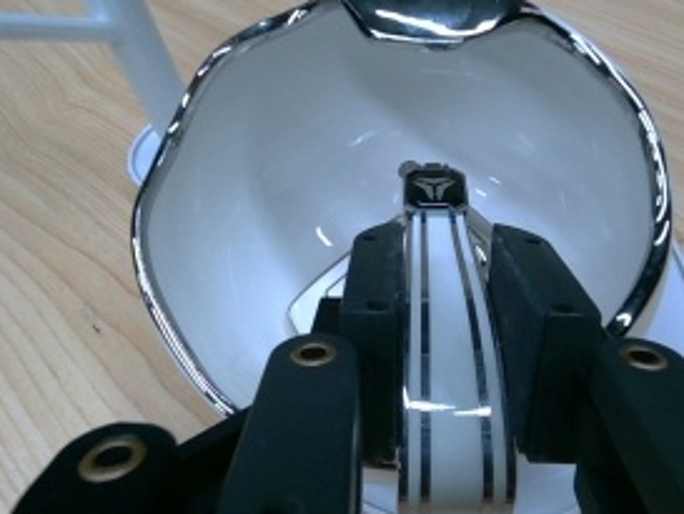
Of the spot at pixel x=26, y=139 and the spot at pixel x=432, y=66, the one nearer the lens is the spot at pixel x=432, y=66.
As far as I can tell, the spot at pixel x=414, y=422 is 79 mm from the camera.
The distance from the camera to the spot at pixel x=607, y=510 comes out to 64 mm.
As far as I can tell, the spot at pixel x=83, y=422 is 213 mm from the camera.
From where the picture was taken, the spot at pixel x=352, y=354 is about 72 mm away.
